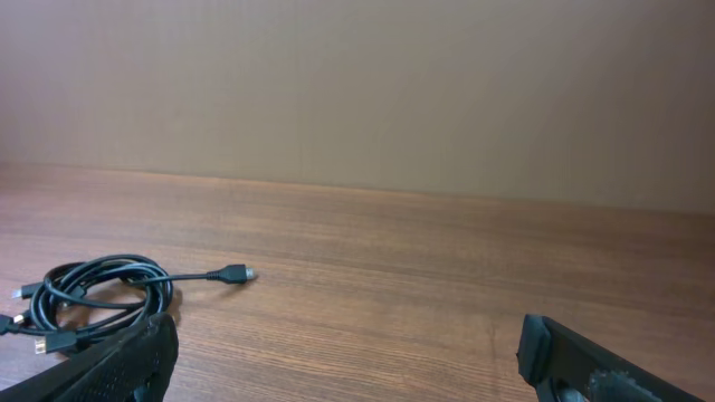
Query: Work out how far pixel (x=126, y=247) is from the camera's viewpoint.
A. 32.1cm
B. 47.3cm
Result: B.
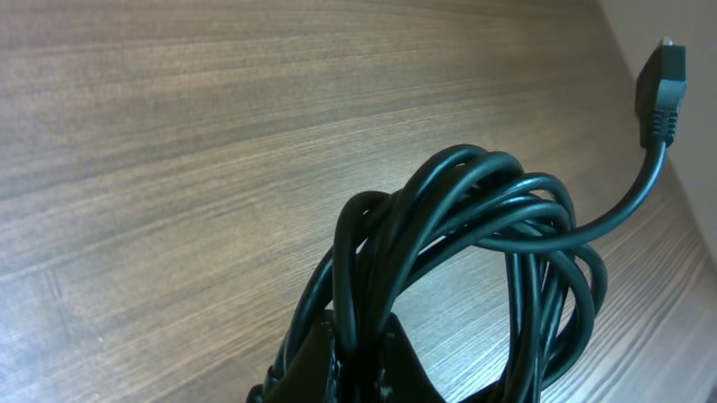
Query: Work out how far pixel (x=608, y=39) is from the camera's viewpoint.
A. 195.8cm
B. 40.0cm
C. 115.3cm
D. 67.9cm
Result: D.
